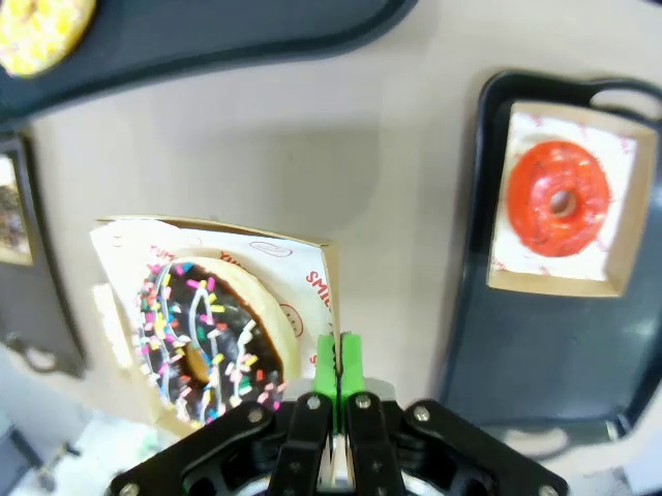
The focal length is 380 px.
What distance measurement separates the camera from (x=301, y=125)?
0.944 ft

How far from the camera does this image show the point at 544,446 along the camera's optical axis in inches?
14.40

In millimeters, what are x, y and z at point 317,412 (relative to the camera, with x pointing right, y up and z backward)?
(-5, -45, -101)

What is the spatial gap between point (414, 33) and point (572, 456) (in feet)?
1.768

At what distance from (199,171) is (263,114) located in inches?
3.20

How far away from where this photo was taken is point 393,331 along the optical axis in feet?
1.147

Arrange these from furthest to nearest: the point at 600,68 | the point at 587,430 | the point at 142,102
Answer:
the point at 587,430
the point at 142,102
the point at 600,68

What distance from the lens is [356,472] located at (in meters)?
0.075

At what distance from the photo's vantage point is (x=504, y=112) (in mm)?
235

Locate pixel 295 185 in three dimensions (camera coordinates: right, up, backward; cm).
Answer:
(-3.4, 5.9, -30.9)

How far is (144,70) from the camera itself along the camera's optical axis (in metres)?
0.287

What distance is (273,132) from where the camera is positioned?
29.4cm

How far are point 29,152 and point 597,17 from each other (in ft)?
1.973

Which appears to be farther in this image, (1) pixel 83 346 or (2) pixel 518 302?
(1) pixel 83 346

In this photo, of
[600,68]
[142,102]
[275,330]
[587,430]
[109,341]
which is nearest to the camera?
[275,330]

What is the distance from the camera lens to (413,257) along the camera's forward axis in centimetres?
31.5

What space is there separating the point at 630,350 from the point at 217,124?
479mm

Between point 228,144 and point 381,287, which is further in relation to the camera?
point 381,287

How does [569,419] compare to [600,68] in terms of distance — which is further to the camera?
[569,419]

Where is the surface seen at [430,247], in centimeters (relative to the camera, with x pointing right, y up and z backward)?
(8.0, 0.7, -30.8)

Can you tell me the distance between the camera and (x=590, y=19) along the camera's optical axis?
0.668 ft

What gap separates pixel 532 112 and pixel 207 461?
0.273 m

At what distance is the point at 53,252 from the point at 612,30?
65.3 cm
